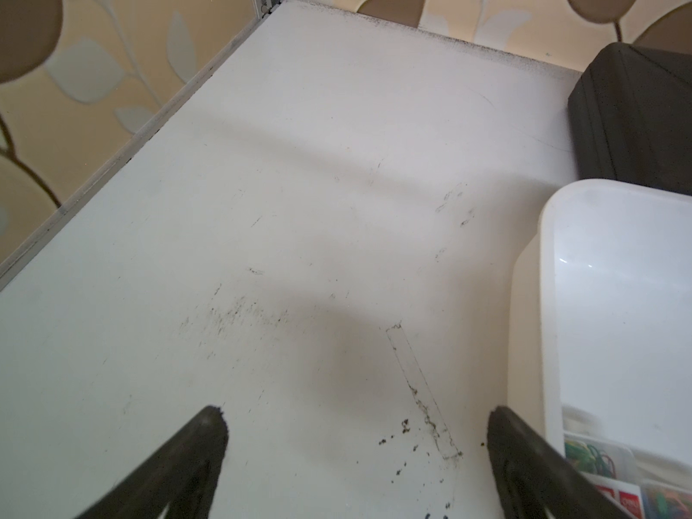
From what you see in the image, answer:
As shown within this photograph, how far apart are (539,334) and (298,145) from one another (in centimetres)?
25.6

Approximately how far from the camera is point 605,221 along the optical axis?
0.196 metres

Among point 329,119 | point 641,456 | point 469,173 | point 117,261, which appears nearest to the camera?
point 641,456

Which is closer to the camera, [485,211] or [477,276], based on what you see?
[477,276]

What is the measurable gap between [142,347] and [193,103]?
248 millimetres

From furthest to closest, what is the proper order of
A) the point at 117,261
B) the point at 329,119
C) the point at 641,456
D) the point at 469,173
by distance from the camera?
the point at 329,119 → the point at 469,173 → the point at 117,261 → the point at 641,456

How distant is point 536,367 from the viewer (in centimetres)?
14.1

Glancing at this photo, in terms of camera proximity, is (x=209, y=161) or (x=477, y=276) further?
(x=209, y=161)

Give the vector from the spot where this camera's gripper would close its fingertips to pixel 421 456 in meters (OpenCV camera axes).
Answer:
(0.043, 0.064, 0.083)

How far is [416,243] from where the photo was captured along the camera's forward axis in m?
0.245

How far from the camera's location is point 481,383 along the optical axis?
19.5 cm

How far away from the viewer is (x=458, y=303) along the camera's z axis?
0.221m

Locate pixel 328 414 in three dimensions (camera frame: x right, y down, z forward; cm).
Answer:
(-1.1, 9.4, 18.9)

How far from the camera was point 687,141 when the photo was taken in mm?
208

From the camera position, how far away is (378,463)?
17.7cm

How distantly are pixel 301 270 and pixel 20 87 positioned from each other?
28.0cm

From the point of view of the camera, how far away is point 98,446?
18.4 centimetres

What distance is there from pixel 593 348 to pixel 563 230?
0.268 feet

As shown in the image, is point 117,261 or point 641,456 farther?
point 117,261

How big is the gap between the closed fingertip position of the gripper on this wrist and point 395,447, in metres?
0.108

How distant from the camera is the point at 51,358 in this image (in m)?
0.208

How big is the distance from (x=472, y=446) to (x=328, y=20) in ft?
1.604

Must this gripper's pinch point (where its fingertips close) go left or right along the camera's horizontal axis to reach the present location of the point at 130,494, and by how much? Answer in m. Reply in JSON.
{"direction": "left", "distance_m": 0.050}

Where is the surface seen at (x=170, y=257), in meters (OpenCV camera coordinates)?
(-0.141, -0.001, 0.241)

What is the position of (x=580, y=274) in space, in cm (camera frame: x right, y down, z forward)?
(18.9, 1.1, 22.4)

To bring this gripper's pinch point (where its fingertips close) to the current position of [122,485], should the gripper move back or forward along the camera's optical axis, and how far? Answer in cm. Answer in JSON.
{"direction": "back", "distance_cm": 3.0}

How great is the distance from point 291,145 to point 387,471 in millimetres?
270
